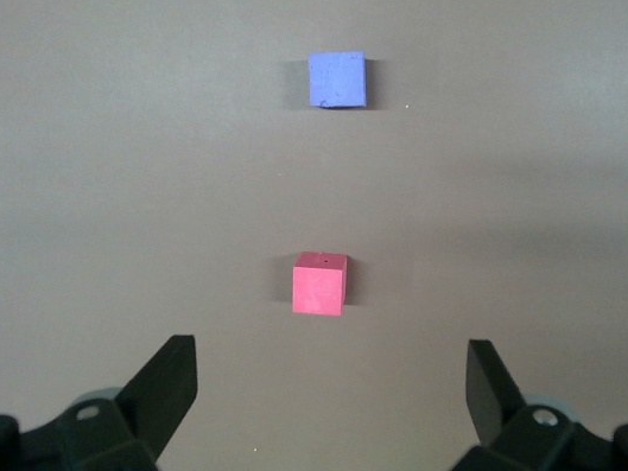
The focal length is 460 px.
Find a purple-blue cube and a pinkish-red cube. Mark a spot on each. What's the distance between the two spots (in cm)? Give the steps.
Purple-blue cube: at (337, 72), depth: about 51.4 cm
Pinkish-red cube: at (318, 292), depth: about 55.8 cm
Difference in the image plane: about 25.6 cm
Depth difference = 55.8 - 51.4 = 4.4 cm
Distance = sqrt(difference in the image plane^2 + depth difference^2) = sqrt(25.6^2 + 4.4^2) = 26.0 cm
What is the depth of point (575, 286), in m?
0.60
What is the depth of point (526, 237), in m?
0.59
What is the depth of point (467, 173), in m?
0.58
